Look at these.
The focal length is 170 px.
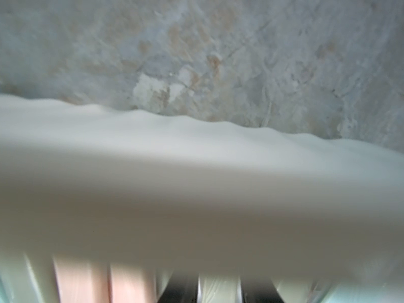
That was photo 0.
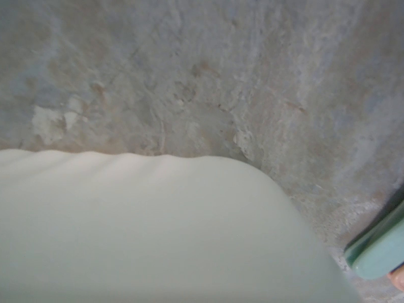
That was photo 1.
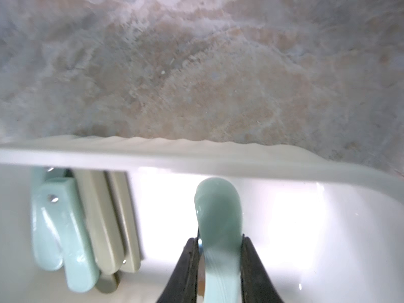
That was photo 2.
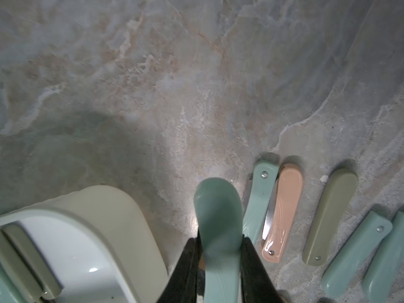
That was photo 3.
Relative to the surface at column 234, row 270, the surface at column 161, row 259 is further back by 9.9 cm.
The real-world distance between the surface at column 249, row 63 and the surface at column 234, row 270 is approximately 14.2 cm.
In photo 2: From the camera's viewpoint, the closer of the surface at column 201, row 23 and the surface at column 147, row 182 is the surface at column 201, row 23.
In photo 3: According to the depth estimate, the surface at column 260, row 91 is 14.7 cm from the camera.
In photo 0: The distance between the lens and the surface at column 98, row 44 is 6.7 cm.
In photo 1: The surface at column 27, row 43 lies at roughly 6.6 cm from the camera.
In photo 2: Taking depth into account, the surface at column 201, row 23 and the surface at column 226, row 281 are 12.9 cm apart.
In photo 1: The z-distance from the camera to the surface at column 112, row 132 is 7.7 cm.
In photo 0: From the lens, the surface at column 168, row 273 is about 8.4 cm away.
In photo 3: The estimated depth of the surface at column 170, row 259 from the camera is 20.3 cm.
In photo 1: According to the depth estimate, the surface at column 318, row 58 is 6.1 cm from the camera.
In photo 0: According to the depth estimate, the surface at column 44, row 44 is 6.8 cm from the camera.
